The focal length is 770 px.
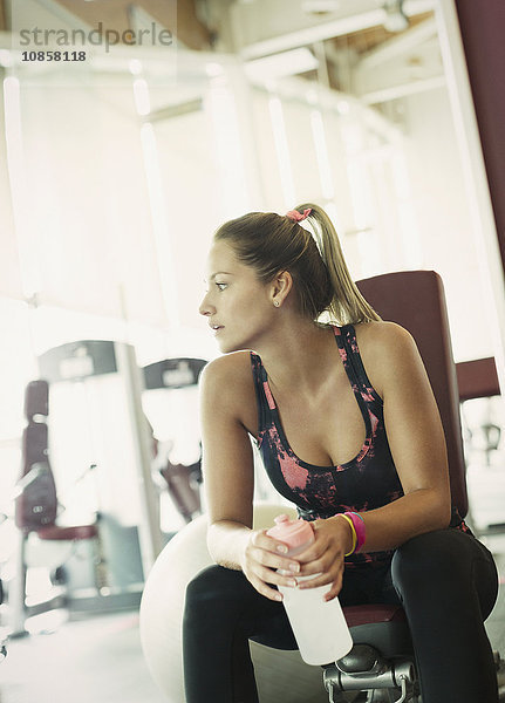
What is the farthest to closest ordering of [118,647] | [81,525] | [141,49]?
[141,49] > [81,525] > [118,647]

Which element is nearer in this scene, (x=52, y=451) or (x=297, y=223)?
(x=297, y=223)

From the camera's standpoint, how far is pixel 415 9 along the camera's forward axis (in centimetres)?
380

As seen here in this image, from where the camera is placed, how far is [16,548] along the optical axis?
301 centimetres

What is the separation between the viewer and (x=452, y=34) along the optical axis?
2.14 meters

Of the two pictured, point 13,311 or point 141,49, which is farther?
point 141,49

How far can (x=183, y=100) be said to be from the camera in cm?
424

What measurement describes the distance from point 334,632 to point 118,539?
2.52 m

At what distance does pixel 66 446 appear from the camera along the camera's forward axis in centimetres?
332

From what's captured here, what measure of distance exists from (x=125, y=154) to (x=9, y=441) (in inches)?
64.1

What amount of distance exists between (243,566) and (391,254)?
423cm

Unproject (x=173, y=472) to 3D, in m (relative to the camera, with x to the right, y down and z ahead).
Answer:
(-0.37, 0.57, 3.65)

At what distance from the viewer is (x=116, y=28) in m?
3.75

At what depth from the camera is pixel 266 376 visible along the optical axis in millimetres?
1346

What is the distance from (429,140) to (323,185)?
0.70 m

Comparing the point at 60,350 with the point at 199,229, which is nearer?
the point at 60,350

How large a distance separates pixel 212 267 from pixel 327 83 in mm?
3975

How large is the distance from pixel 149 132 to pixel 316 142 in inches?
52.1

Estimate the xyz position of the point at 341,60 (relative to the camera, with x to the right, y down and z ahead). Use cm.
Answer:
(55, -181, 482)

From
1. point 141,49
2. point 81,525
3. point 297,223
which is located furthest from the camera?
point 141,49

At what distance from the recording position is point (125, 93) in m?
3.96

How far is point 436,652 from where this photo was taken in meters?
0.97

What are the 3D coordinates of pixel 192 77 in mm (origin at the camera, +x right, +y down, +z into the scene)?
(-325, -1487, 4211)
